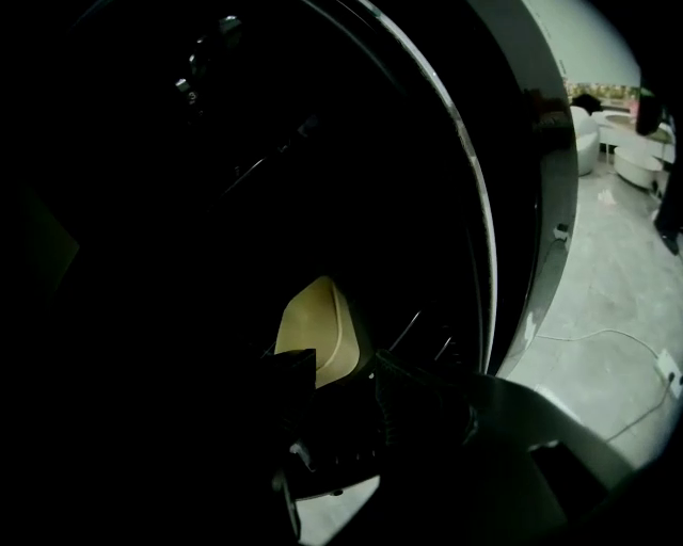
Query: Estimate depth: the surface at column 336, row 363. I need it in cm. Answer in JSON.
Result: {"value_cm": 16.2}
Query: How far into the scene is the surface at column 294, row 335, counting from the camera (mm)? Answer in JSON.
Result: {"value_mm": 236}
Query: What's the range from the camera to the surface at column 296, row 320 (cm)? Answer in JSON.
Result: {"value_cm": 25.4}
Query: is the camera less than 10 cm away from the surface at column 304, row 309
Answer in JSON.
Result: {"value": false}
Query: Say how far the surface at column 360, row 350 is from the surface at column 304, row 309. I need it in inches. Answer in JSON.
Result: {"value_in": 4.7}
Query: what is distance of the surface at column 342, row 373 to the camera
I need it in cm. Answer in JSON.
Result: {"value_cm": 16.6}
